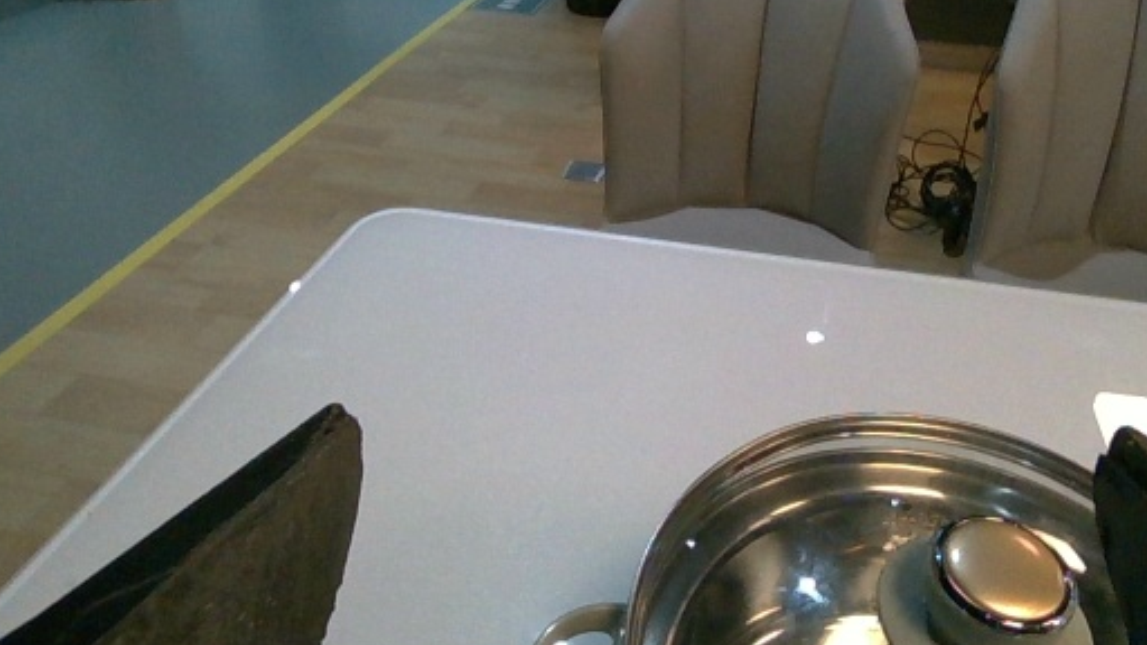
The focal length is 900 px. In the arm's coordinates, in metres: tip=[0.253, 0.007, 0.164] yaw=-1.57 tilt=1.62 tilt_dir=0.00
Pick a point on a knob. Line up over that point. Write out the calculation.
Knob: pixel (1000, 581)
Going straight down, the gripper lands: below the picture
Gap right in the picture ≈ 0.107 m
Gap up in the picture ≈ 0.119 m
Picture right, in the arm's axes = (cos(yaw), sin(yaw)) = (cos(-1.57), sin(-1.57)) = (0.001, -1.000)
Picture up, in the arm's axes = (-sin(yaw), cos(yaw)) = (1.000, 0.001)
Move = gap right × picture right + gap up × picture up = 0.107 × (0.001, -1.000) + 0.119 × (1.000, 0.001) = (0.119, -0.107) m
New position = tip + move = (0.253, 0.007) + (0.119, -0.107) = (0.372, -0.100) m
Distance to move = √(0.119² + (-0.107)²) = 0.160 m
Lined up before moving (within 0.02 m)? 0.160 ≥ 0.02, so no
